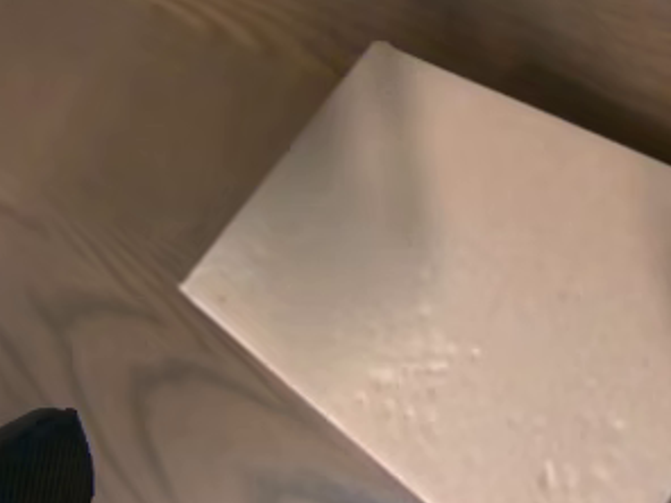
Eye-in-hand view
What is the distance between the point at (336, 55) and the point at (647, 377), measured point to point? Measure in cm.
31.9 cm
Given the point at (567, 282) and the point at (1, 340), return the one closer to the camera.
the point at (567, 282)
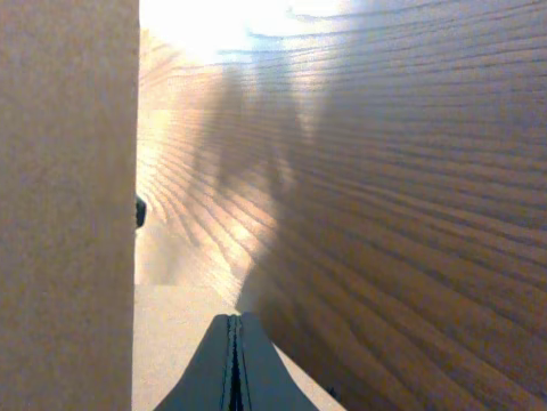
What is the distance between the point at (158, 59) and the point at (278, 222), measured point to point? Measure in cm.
54.4 cm
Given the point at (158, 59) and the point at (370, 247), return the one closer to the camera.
the point at (370, 247)
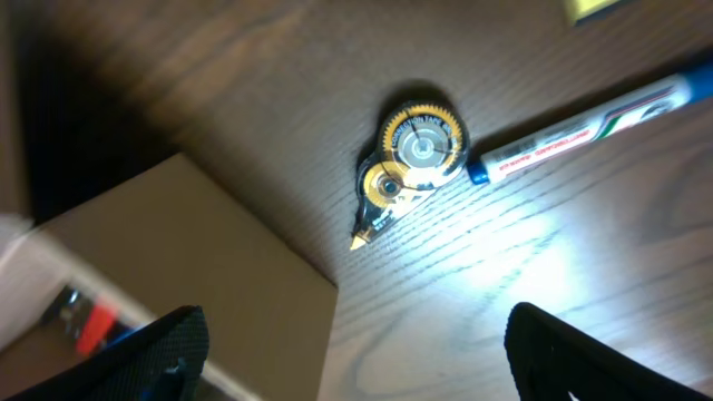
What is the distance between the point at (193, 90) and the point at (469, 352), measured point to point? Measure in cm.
24.6 cm
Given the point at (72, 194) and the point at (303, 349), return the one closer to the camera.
the point at (303, 349)
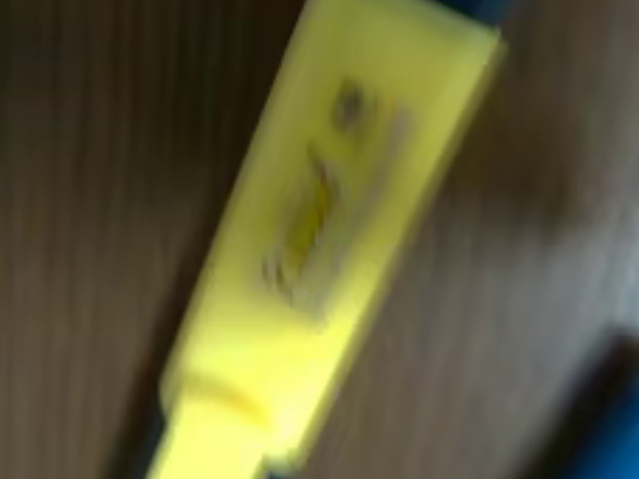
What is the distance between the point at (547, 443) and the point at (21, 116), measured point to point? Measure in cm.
10.0 cm
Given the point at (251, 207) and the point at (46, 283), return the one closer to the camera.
the point at (251, 207)
